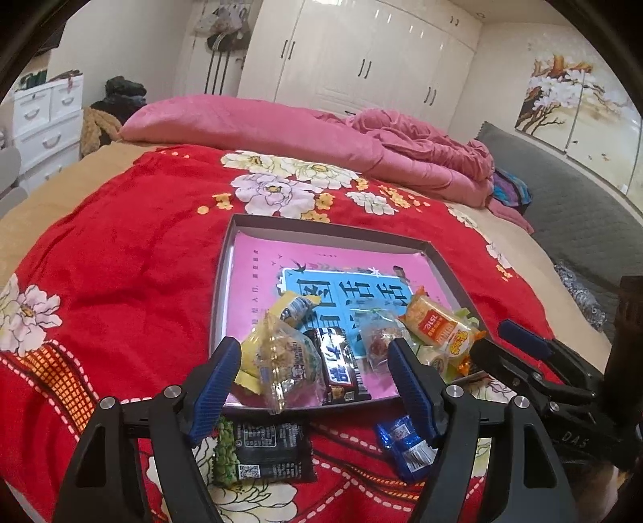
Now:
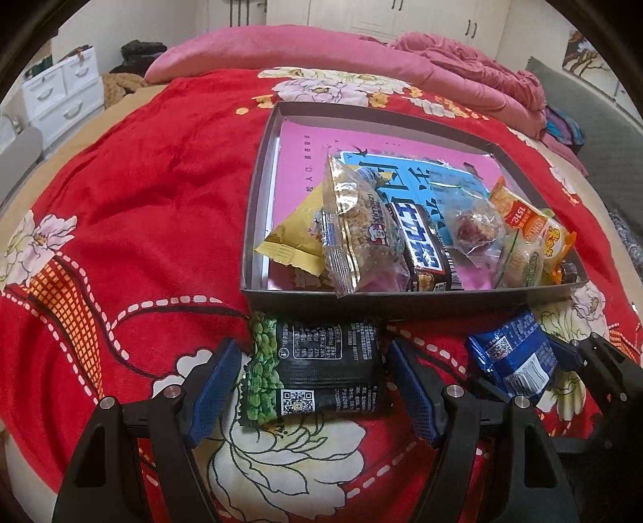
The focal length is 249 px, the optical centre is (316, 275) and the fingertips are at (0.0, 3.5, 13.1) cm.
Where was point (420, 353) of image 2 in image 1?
[335, 439]
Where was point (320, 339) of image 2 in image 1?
[261, 435]
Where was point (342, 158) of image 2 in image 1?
[283, 277]
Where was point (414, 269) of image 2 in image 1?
[329, 383]
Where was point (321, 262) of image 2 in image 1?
[261, 383]
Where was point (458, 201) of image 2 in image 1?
[372, 323]
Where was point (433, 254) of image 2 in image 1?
[345, 372]
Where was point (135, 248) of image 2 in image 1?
[118, 354]
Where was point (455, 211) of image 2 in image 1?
[369, 330]
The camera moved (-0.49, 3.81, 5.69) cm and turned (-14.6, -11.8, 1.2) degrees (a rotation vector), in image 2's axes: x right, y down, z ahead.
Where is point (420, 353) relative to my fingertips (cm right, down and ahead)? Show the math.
Match in image 1: (335, 439)
Lens distortion: too large to triangulate
Estimated depth ~ 12.0 cm
Right of the camera ~ 5.5 cm
Down from the camera ~ 4.2 cm
From the fingertips = (right, down, depth) - fingertips = (5.5, 4.2, 12.0) - (0.0, 3.5, 13.1) = (5.5, 0.7, -1.1) cm
Would closing now pinch that exact spot? no
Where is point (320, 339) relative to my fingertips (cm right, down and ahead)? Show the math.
Match in image 1: (261, 435)
Lens distortion: too large to triangulate
Estimated depth ~ 10.0 cm
Right of the camera = (x - centre x) * depth / focal length = (320 - 316) * 10.0 / 249 = 0.2 cm
Down from the camera = (y - centre y) * depth / focal length = (339 - 275) * 10.0 / 249 = 2.6 cm
From the fingertips = (right, down, depth) - fingertips = (0.2, 2.6, 10.0) - (0.0, 3.5, 13.1) = (0.2, -0.9, -3.1) cm
Would closing now pinch that exact spot? maybe
